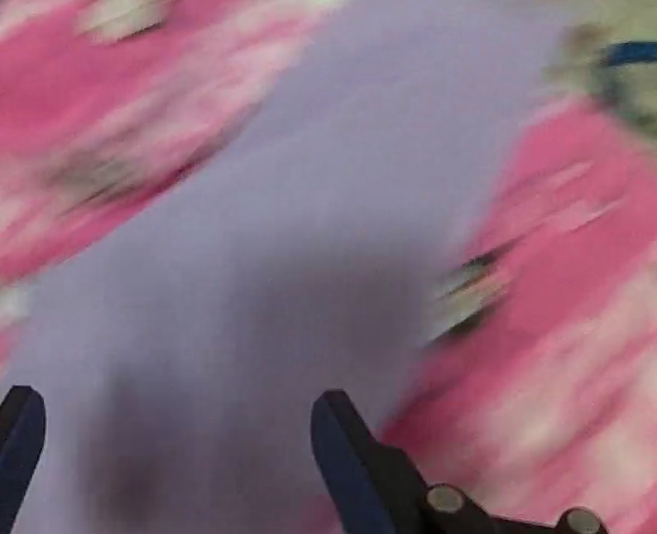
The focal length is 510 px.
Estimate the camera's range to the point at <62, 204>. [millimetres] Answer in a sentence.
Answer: The camera sees the point at <62, 204> at a depth of 235 millimetres.
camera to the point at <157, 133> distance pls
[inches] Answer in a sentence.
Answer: The camera is separated from the point at <157, 133> by 9.4 inches.
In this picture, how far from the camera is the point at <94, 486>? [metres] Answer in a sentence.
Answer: Along the camera's viewing axis, the point at <94, 486> is 0.159 metres out.
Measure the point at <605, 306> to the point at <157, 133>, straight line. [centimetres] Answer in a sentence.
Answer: The distance from the point at <605, 306> to the point at <157, 133> is 21.4 centimetres.
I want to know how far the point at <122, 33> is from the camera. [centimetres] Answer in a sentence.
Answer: Measured from the camera, the point at <122, 33> is 22.0 centimetres away.
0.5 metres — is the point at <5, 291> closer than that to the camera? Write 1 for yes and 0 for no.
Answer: 1
